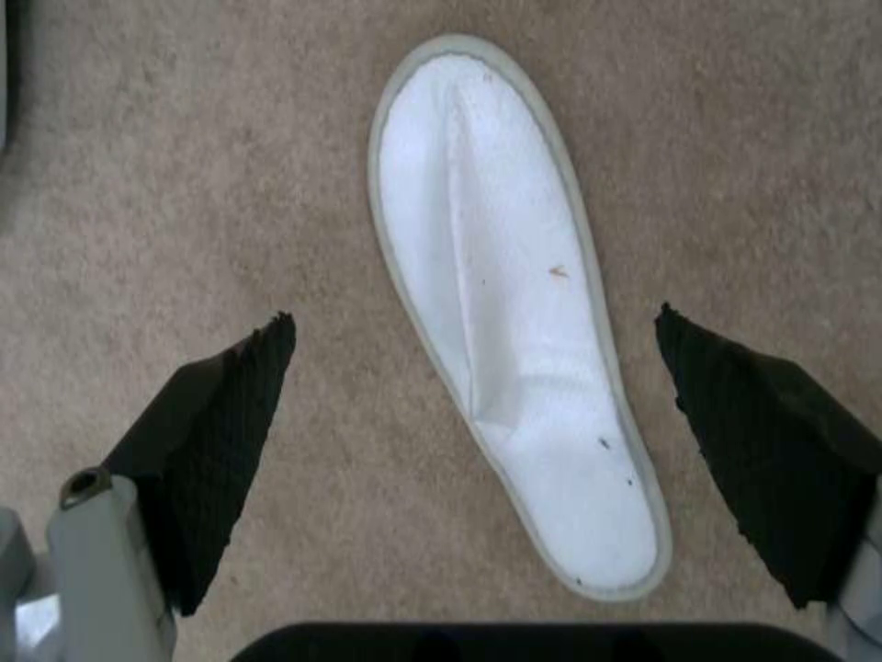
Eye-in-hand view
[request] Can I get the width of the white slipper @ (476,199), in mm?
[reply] 104 millimeters.
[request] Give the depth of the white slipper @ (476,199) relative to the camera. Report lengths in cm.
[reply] 20.9 centimeters.
